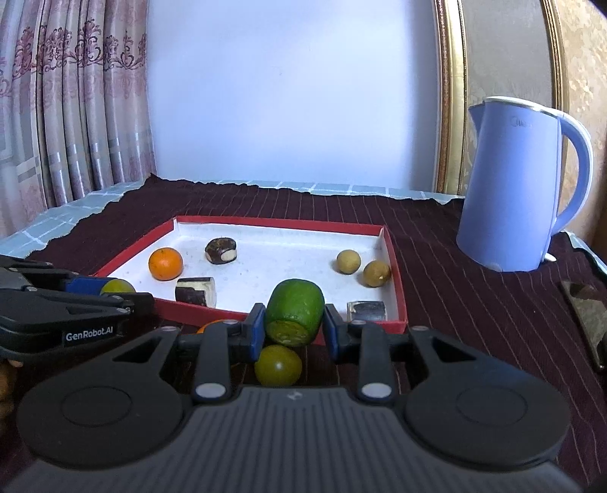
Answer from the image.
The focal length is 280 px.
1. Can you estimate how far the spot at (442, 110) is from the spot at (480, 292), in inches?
About 22.0 in, straight-line.
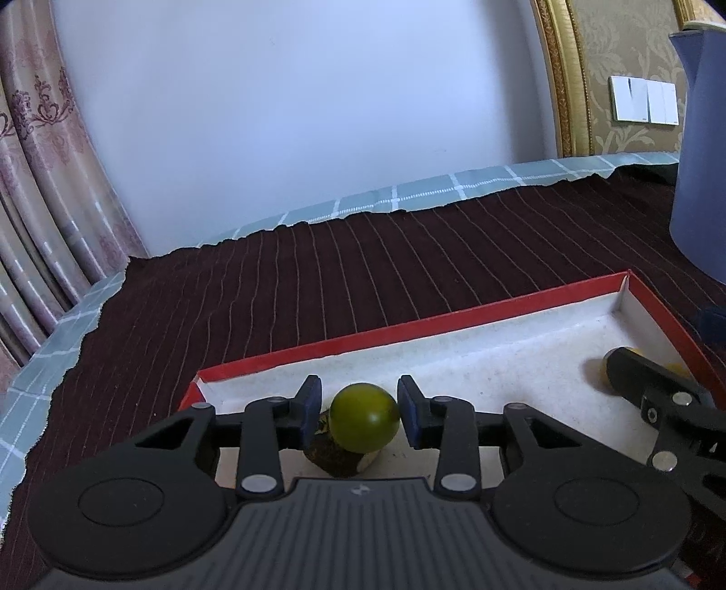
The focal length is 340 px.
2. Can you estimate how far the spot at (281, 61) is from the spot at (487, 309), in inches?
About 27.2 in, straight-line.
